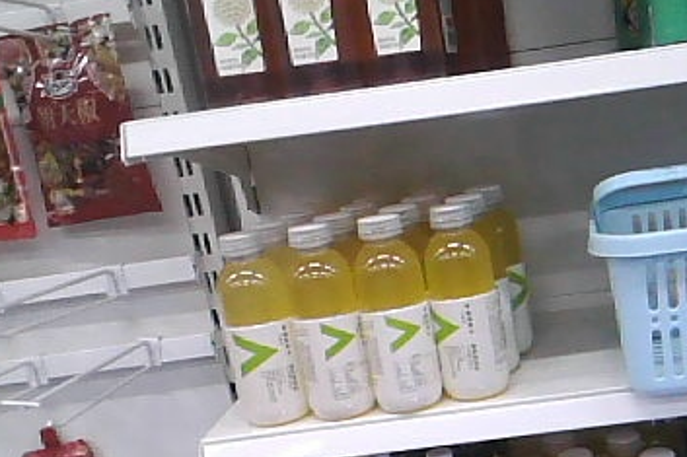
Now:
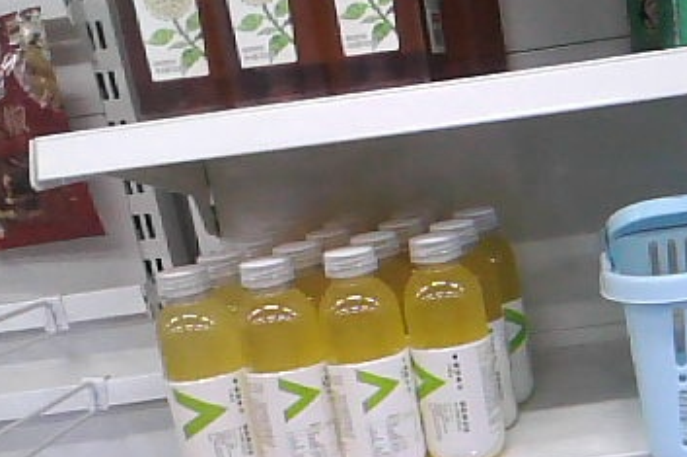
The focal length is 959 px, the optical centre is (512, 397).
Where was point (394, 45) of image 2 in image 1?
[417, 46]
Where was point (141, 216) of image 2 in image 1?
[190, 196]
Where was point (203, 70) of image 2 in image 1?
[260, 67]
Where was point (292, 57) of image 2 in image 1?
[334, 56]
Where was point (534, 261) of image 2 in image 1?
[534, 234]
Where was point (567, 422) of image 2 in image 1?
[561, 367]
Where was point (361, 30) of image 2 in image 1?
[390, 33]
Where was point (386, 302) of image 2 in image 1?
[409, 260]
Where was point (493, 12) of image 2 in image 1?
[498, 17]
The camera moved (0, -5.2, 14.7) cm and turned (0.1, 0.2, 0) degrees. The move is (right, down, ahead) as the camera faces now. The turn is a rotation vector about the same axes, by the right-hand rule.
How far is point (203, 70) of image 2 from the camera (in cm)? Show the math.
Same point in image 1: (260, 67)
Lens distortion: small
Without the rotation = (260, 67) rotated by (-0.1, -0.2, 0) degrees = (257, 69)
Disparity in x = 257 - 203 = 54 px
Pixels from centre = 257 - 512 = -255 px
Depth = (focal length × move right - pixels from centre × move ahead) / disparity = (959 × 0 - (-255) × 14.7) / 54 = (0 - (-3748.5)) / 54 = 3748.5 / 54 = 69.4 cm
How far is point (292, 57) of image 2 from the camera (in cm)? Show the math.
Same point in image 1: (334, 56)
Lens distortion: small
Without the rotation = (334, 56) rotated by (-0.1, -0.2, 0) degrees = (331, 58)
Disparity in x = 331 - 292 = 39 px
Pixels from centre = 331 - 512 = -181 px
Depth = (focal length × move right - pixels from centre × move ahead) / disparity = (959 × 0 - (-181) × 14.7) / 39 = (0 - (-2660.7)) / 39 = 2660.7 / 39 = 68.2 cm
